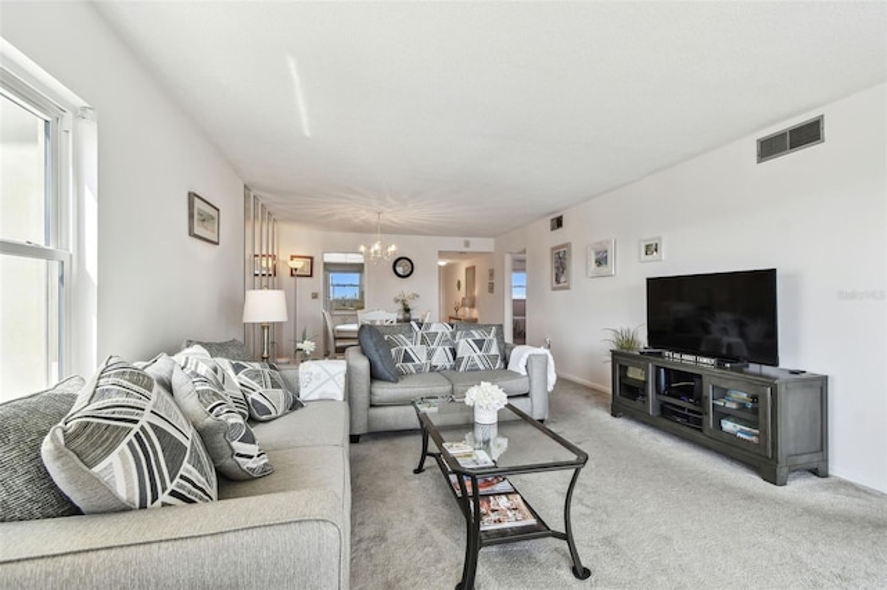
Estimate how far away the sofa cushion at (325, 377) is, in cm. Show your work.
Edge pixels: (298, 380), (346, 380)
Actual size ≈ 32.1 cm
Apparent size = 346 - 298 = 48 px
Focal length ≈ 400 px
Depth = focal length * actual size / apparent size = 400 * 32.1 / 48 = 267.5 cm
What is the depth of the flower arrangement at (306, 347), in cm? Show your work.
Edge pixels: (306, 327), (306, 361)
Actual size ≈ 29.0 cm
Apparent size = 361 - 327 = 34 px
Depth = focal length * actual size / apparent size = 400 * 29.0 / 34 = 341.2 cm
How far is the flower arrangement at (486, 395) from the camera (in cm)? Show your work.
Edge pixels: (465, 393), (508, 399)
Actual size ≈ 22.5 cm
Apparent size = sqrt((508 - 465)^2 + (399 - 393)^2) = 43 px
Depth = focal length * actual size / apparent size = 400 * 22.5 / 43 = 209.3 cm
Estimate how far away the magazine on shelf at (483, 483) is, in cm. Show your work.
Edge pixels: (450, 483), (513, 488)
Actual size ≈ 31.5 cm
Apparent size = sqrt((513 - 450)^2 + (488 - 483)^2) = 63 px
Depth = focal length * actual size / apparent size = 400 * 31.5 / 63 = 200.0 cm
